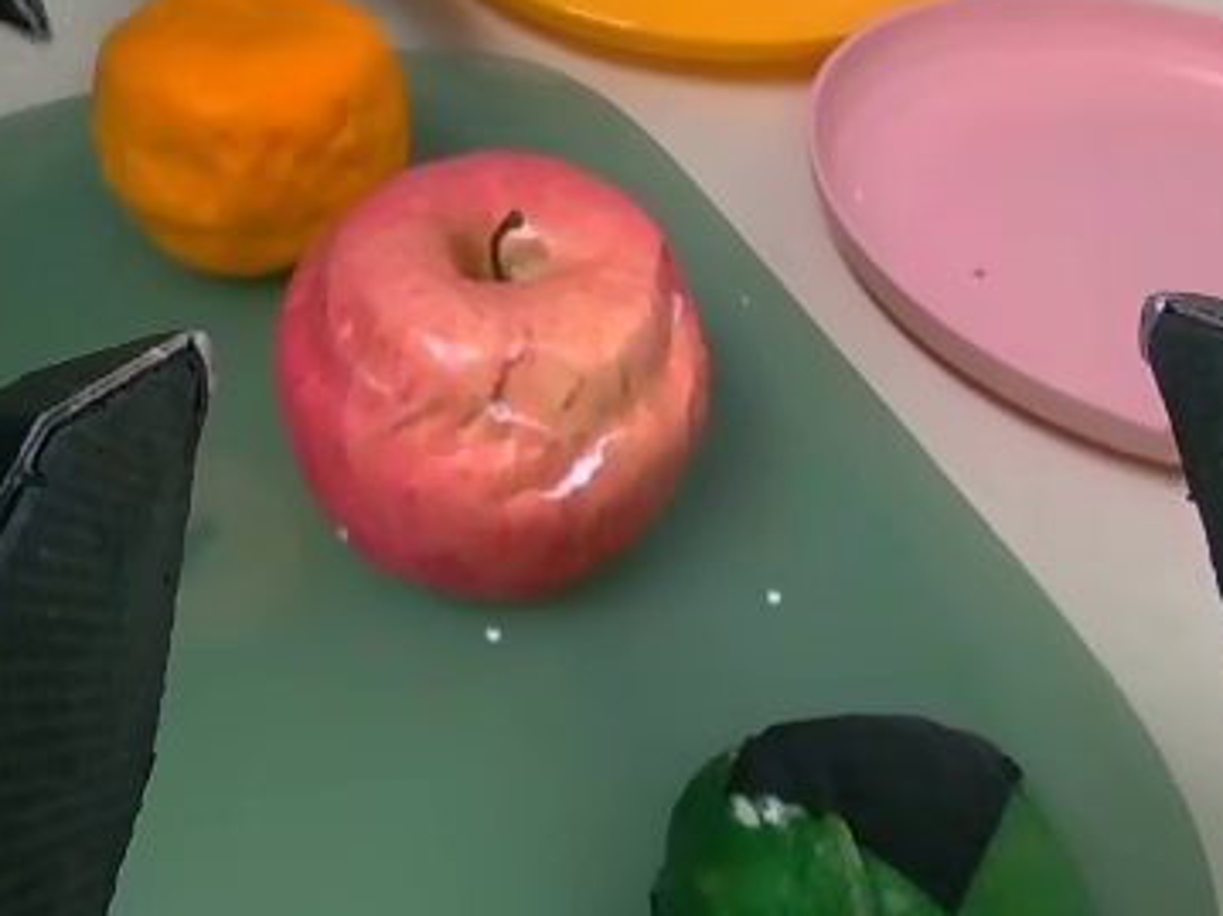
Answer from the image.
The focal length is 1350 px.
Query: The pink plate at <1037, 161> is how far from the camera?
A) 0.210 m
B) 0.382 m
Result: B
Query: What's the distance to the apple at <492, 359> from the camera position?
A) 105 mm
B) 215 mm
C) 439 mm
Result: B
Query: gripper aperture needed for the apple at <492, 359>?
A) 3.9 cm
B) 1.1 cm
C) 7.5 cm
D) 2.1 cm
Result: C
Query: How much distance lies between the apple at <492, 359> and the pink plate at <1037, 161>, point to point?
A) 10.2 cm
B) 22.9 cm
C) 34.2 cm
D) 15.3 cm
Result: B
